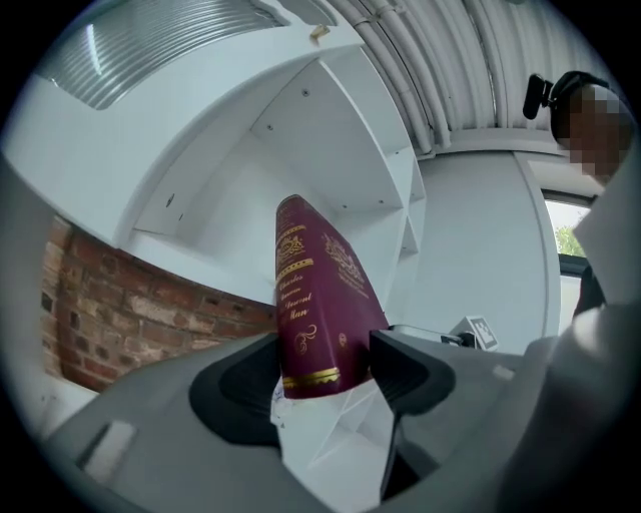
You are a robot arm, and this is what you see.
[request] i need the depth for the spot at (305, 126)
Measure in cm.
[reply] Roughly 25.2 centimeters from the viewpoint.
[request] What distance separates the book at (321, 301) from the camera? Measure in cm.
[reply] Close to 10.6 centimeters.
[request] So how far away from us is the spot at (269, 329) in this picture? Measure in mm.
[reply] 460 millimeters or so.
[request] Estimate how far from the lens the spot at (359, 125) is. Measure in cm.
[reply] About 21.7 centimeters from the camera.
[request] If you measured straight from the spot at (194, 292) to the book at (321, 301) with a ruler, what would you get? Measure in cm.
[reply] About 37.2 centimeters.
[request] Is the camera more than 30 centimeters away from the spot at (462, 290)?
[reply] yes
